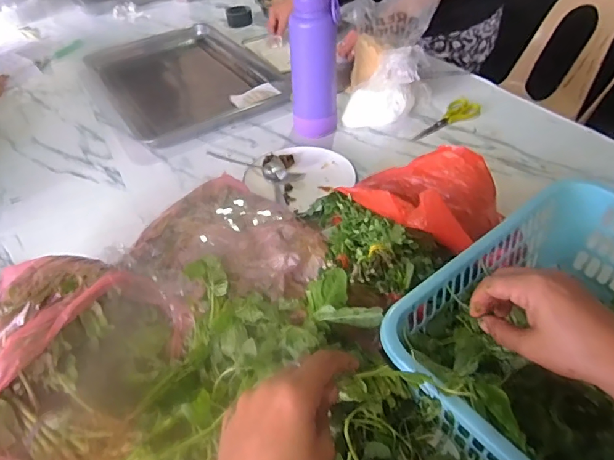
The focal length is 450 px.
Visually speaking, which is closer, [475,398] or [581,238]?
[475,398]

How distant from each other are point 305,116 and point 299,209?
253 mm

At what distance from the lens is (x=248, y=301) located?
21.70 inches

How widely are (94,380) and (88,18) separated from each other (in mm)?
1676

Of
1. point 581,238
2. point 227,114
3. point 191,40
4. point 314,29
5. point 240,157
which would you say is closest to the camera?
point 581,238

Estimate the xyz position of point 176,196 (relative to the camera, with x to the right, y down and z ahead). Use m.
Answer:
(-0.256, -0.066, 0.864)

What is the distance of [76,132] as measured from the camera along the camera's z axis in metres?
1.071

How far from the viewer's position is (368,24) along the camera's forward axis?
99.6 cm

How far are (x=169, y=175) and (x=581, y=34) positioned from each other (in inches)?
51.28

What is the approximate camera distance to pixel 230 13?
154.7 cm

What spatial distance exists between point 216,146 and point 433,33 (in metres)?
0.679

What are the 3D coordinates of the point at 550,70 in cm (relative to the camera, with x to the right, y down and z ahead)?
(78.2, -51.8, 154.1)

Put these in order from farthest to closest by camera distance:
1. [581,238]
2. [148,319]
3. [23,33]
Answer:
[23,33]
[581,238]
[148,319]

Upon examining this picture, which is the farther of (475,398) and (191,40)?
(191,40)

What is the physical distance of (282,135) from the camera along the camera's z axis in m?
1.000

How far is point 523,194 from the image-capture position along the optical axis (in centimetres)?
84.8

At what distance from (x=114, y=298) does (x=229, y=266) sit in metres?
0.152

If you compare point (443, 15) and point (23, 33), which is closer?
point (443, 15)

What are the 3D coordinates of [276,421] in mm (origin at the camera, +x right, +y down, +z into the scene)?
(-19, 116, 275)

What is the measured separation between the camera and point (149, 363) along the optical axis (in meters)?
0.534

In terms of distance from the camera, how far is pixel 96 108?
117.2 cm

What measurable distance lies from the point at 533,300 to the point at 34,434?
1.695ft

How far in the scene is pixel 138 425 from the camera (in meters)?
0.468
